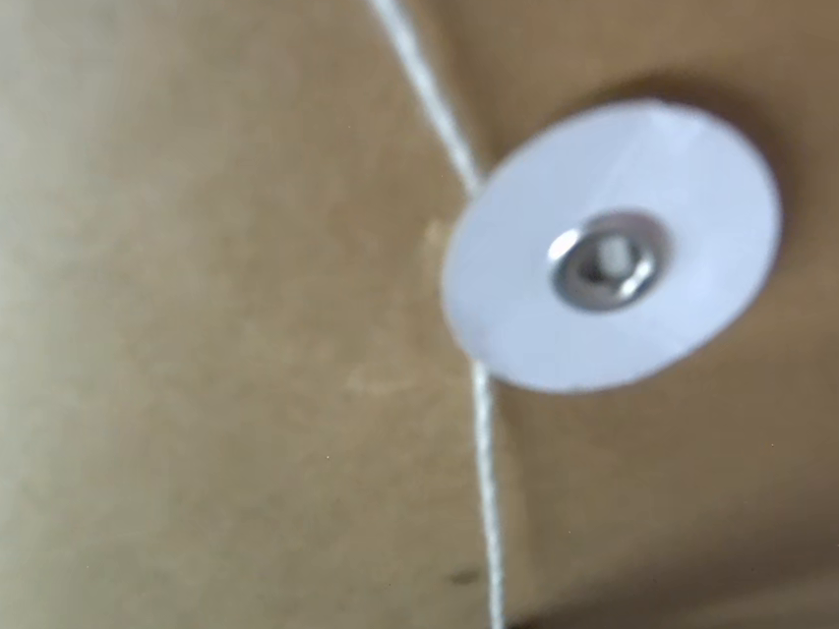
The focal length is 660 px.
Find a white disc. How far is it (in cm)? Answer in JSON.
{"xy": [637, 161], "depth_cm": 4.9}
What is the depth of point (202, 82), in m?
0.046
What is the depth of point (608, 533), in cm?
7.8
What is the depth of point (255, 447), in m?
0.067
